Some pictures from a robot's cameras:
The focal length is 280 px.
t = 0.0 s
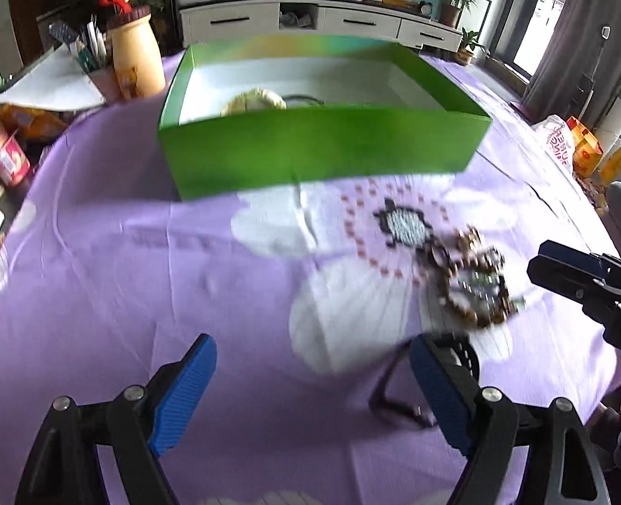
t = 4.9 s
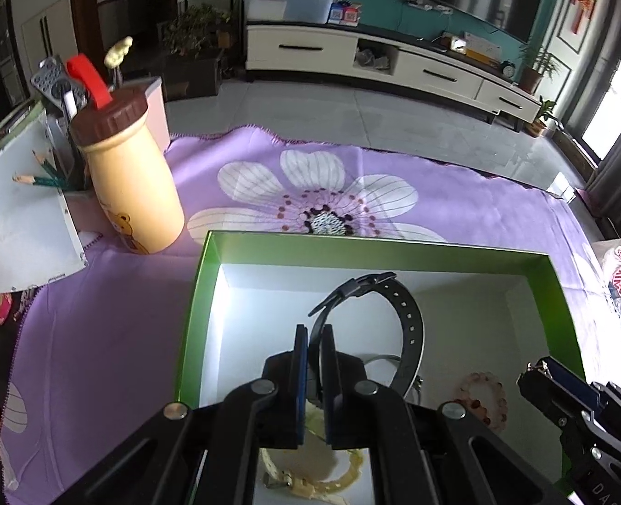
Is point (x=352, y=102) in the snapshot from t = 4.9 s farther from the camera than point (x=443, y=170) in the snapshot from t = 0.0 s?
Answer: Yes
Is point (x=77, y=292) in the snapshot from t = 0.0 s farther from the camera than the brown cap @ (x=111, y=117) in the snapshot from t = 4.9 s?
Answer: Yes
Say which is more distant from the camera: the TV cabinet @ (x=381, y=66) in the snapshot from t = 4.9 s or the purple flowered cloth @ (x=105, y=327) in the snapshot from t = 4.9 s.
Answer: The TV cabinet
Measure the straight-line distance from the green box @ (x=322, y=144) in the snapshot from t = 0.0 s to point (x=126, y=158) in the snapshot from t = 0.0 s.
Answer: 0.202 m
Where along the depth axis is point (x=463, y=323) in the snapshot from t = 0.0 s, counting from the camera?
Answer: 0.175 m
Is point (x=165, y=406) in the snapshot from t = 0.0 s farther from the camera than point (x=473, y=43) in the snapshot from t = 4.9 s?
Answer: No
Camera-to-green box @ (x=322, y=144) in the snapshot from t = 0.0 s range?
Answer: 0.195 m
